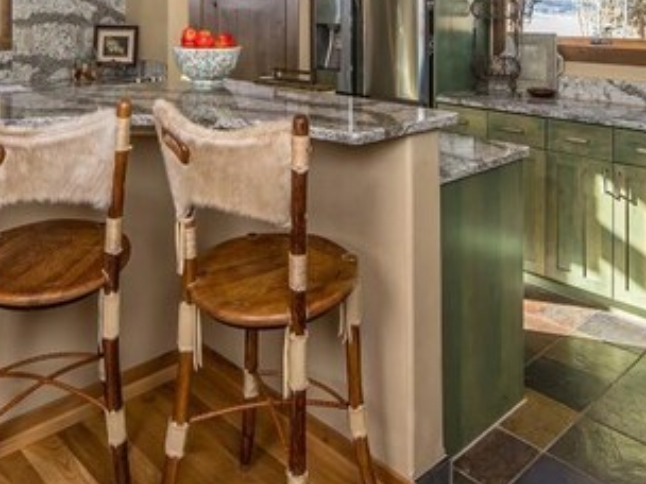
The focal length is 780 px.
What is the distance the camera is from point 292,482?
1.80 metres

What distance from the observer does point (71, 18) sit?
5.13 m

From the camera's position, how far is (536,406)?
2.96 meters

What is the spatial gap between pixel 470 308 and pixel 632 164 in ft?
5.28

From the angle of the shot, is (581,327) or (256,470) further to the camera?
(581,327)

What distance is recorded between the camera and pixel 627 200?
3709mm

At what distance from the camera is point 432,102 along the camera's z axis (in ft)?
15.0

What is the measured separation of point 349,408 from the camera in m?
2.09

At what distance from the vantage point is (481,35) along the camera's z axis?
485cm

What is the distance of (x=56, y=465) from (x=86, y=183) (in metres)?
1.02

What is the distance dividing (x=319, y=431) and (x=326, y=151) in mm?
924

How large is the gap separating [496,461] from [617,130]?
6.06 ft

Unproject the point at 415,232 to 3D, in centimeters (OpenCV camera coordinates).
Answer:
(25, -3, 214)

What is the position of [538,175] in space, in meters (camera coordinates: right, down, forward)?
(1.10, -0.34, 4.06)

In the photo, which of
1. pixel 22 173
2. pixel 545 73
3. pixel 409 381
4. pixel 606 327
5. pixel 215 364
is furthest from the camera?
pixel 545 73

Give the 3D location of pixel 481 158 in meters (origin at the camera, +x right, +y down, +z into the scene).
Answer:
(0.49, -0.26, 2.46)

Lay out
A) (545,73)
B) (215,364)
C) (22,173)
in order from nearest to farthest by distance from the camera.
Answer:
(22,173) < (215,364) < (545,73)

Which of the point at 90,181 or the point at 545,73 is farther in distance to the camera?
the point at 545,73

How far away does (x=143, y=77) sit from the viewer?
5185mm

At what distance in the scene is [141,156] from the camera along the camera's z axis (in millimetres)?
2706

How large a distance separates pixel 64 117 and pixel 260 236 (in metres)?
0.65

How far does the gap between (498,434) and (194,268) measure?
1370 mm

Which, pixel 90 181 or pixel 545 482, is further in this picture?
pixel 545 482
